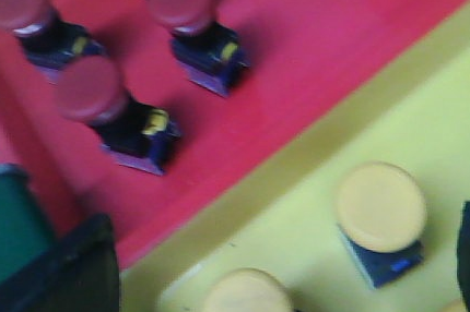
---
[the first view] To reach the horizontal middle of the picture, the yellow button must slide left.
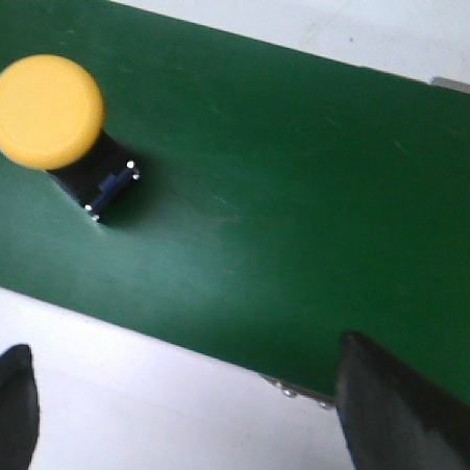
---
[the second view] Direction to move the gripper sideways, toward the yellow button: left.
